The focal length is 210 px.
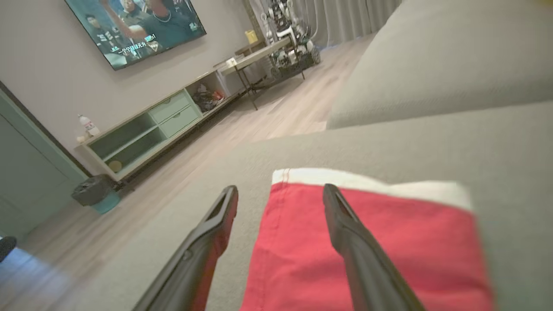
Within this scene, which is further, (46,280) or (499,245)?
(46,280)

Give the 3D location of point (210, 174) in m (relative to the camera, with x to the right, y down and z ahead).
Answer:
(-0.149, 0.004, 0.477)

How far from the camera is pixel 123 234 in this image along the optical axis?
1277 millimetres

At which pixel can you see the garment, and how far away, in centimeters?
(388,242), 14.0 centimeters

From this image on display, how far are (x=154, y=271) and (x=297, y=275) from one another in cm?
24.1

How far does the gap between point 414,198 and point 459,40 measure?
60.7 centimetres

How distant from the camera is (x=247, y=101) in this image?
8.906 feet

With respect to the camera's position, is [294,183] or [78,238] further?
[78,238]

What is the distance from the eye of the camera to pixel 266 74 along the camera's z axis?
3466mm

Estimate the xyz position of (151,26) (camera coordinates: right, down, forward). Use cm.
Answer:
(-127.3, -148.2, 210.8)

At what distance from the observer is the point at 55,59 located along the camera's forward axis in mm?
1607

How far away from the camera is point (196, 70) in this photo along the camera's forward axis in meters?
2.542

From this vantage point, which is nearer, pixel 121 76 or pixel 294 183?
pixel 294 183

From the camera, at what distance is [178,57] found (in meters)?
2.368

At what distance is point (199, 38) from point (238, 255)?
9.879ft

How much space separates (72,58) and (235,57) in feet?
5.617

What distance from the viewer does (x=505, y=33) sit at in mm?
444

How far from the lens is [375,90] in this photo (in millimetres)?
517
